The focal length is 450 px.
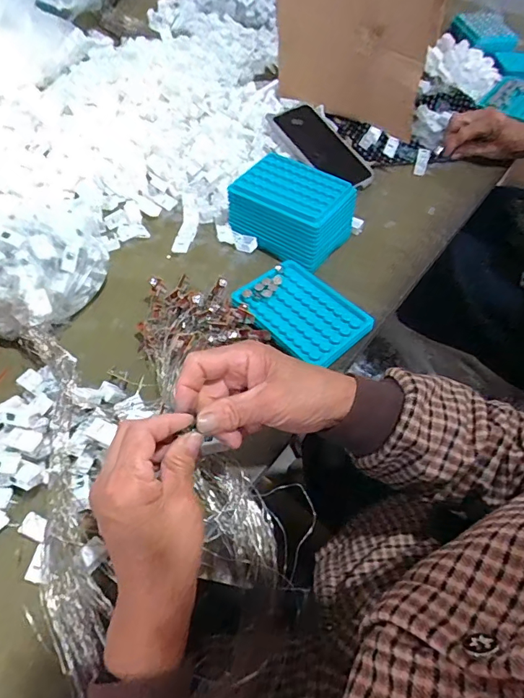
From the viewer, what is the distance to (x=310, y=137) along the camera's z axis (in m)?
0.697

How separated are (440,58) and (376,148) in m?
0.270

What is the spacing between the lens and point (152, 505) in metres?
0.277

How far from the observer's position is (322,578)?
1.544 ft

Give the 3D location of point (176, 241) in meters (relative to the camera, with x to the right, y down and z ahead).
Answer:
(-0.108, -0.137, 0.575)

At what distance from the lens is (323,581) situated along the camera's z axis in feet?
1.522

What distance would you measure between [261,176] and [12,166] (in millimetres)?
365

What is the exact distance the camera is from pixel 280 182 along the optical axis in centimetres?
54.8

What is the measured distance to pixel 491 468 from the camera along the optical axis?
0.369 meters

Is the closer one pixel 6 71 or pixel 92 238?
pixel 92 238

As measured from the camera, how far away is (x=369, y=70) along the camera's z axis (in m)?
0.660

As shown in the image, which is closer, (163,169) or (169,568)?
(169,568)

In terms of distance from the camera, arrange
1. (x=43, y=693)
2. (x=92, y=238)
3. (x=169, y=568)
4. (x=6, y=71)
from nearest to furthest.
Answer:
(x=169, y=568)
(x=43, y=693)
(x=92, y=238)
(x=6, y=71)

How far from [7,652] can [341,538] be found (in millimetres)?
349

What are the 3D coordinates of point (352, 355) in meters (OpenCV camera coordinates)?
(0.095, 0.007, 0.481)

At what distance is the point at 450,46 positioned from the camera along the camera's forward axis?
2.663 feet

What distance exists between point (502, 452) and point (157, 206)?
50.2 centimetres

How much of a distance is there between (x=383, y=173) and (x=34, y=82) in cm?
60.8

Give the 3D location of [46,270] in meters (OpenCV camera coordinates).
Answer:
(-0.219, -0.080, 0.461)

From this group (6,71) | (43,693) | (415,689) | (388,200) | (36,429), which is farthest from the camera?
(6,71)

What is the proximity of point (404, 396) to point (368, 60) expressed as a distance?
20.32 inches

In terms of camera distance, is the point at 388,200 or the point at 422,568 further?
the point at 388,200

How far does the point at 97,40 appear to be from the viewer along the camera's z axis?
0.894 metres
